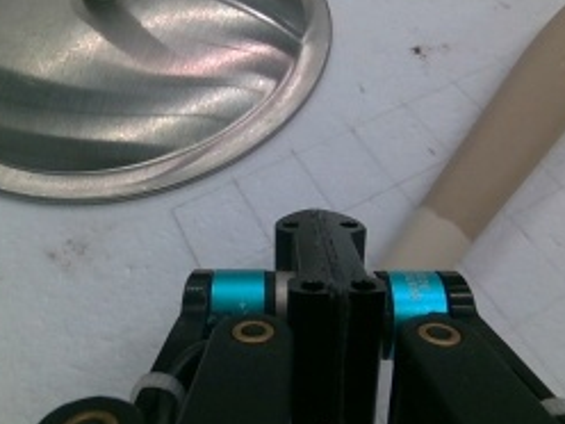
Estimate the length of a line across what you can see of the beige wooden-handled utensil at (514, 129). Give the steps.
True size ~ 2.0 cm
Opposite edges: (486, 107), (544, 152)
Size in the image = sqrt((544 - 486)**2 + (152 - 107)**2) = 73 px
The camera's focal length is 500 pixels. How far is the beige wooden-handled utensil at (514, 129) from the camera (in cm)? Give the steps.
Depth = focal length * true size / size in the image = 500 * 2.0 / 73 = 13.7 cm
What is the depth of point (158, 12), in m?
0.166
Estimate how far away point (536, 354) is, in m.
0.114
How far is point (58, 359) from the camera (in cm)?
11.8
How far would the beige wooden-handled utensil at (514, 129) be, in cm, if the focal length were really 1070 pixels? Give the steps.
Depth = focal length * true size / size in the image = 1070 * 2.0 / 73 = 29.3 cm
